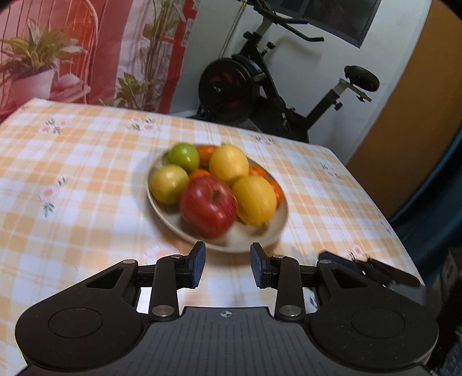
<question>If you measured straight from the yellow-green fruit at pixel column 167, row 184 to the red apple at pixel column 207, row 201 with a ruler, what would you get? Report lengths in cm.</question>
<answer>5.4</answer>
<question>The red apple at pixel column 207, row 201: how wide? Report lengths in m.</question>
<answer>0.060</answer>
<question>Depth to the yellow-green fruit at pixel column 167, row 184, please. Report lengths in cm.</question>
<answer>23.2</answer>
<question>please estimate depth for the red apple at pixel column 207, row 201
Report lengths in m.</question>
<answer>0.211</answer>
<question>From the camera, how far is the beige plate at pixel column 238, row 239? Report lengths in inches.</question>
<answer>10.1</answer>
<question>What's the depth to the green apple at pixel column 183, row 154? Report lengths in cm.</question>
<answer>27.9</answer>
